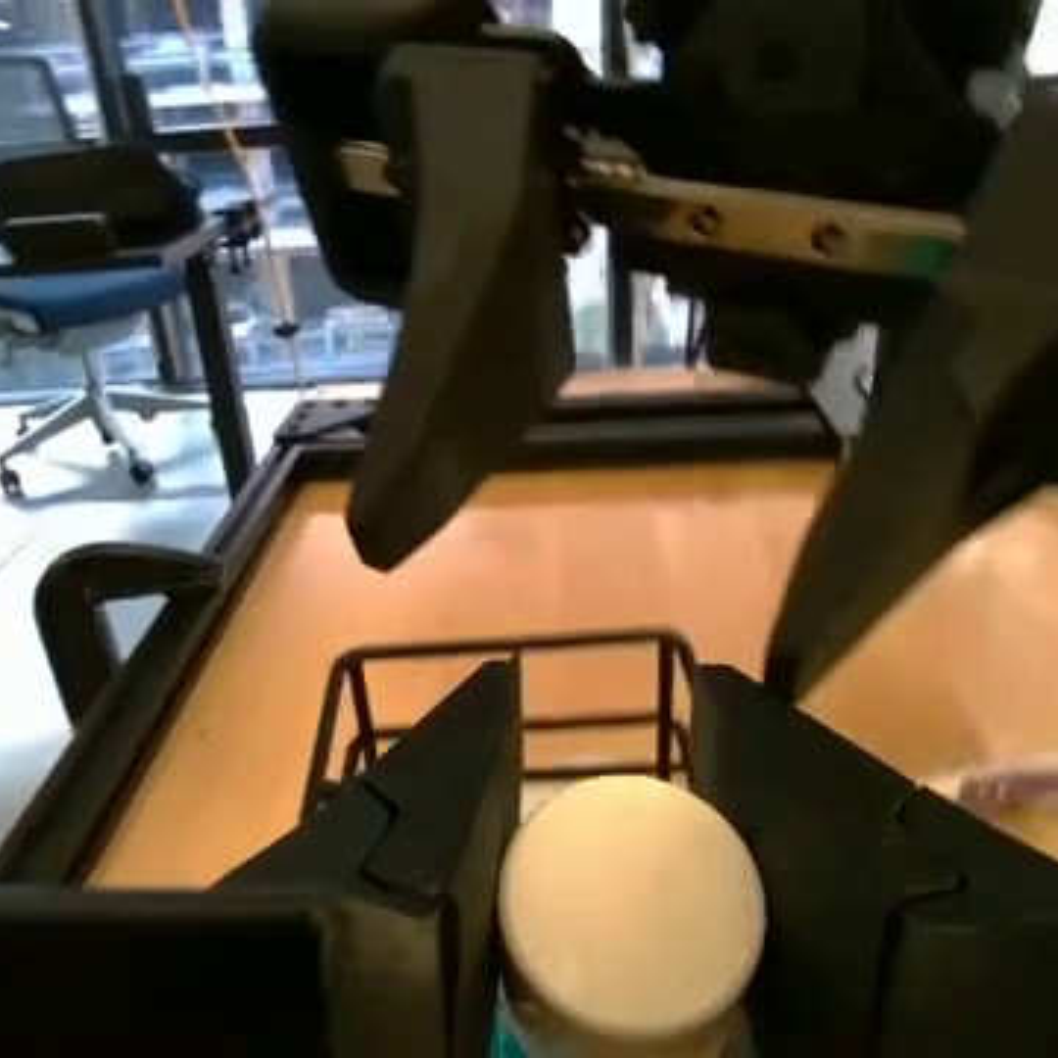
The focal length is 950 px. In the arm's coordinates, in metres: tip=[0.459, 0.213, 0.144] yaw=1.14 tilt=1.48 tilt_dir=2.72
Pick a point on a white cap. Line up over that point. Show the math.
White cap: at (627, 880)
Spot straight below the gripper: below the picture
Offset right in the picture ≈ 0.000 m
Offset up in the picture ≈ -0.032 m (as if seen from straight overhead; perspective puts the point's pixel above the landing spot)
Picture right, in the arm's axes = (cos(yaw), sin(yaw)) = (cos(1.14), sin(1.14)) = (0.418, 0.909)
Picture up, in the arm's axes = (-sin(yaw), cos(yaw)) = (-0.909, 0.418)
Move = offset right * picture right + offset up * picture up = 0.000 * (0.418, 0.909) + (-0.032) * (-0.909, 0.418) = (0.029, -0.013) m
Goal = tip + move = (0.459, 0.213) + (0.029, -0.013) = (0.488, 0.200) m
Length of the move = sqrt(0.029^2 + (-0.013)^2) = 0.032 m
Already lined up (within 0.02 m)? 0.032 >= 0.02, so no
